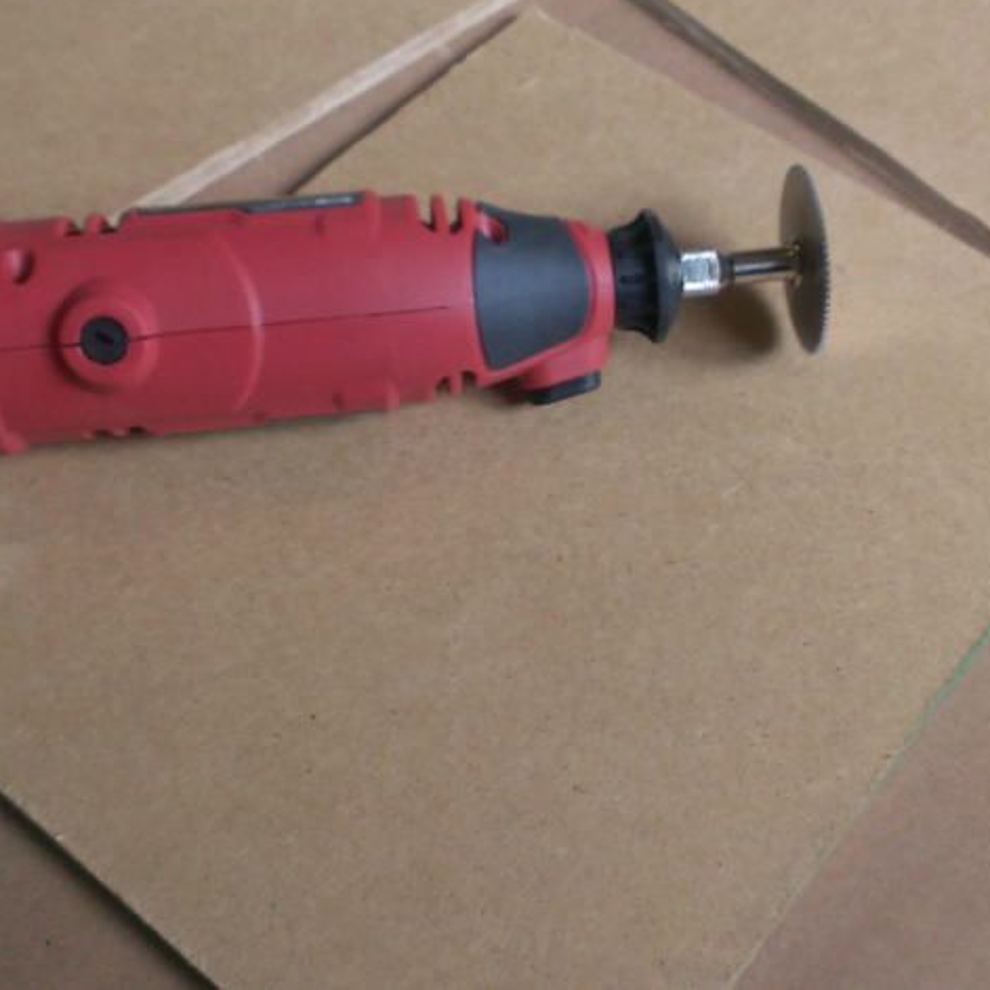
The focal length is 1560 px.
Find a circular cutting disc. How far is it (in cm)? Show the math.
Position in the image: (808, 257)
Edge pixels: (799, 167), (814, 349)
Size in the image = sqrt((814 - 799)^2 + (349 - 167)^2) = 183 px
Real size: about 3.4 cm
Depth = focal length * real size / size in the image = 1560 * 3.4 / 183 = 29.0 cm
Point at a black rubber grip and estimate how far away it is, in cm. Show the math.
Position in the image: (528, 286)
Edge pixels: (524, 358), (532, 217)
Size in the image = sqrt((532 - 524)^2 + (358 - 217)^2) = 141 px
Real size: about 2.5 cm
Depth = focal length * real size / size in the image = 1560 * 2.5 / 141 = 27.7 cm
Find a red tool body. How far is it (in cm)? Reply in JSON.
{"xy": [139, 312], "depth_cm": 25.9}
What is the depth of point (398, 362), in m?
0.27
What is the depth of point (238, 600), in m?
0.28
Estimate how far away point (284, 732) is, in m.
0.27
